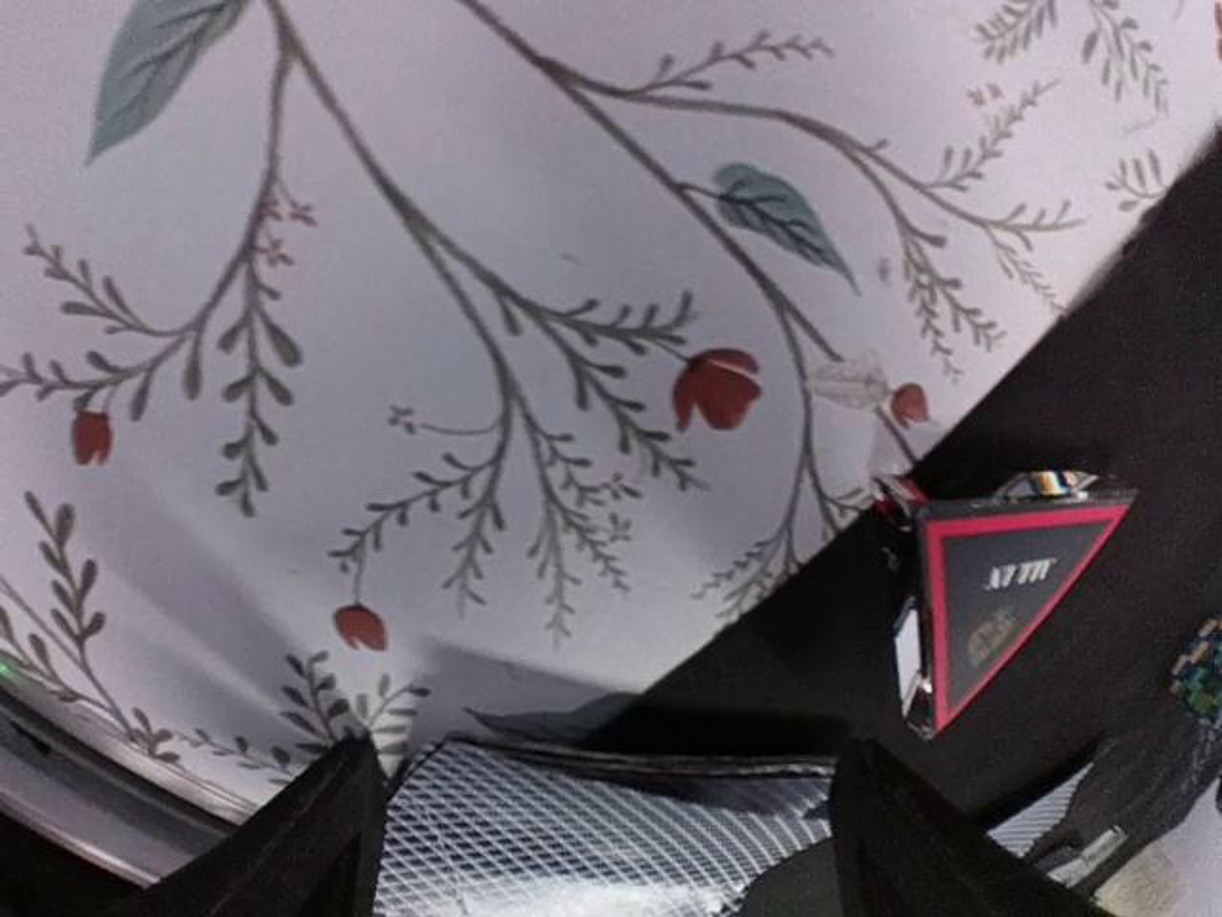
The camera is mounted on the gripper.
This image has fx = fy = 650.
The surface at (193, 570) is 0.0cm above the tabletop.
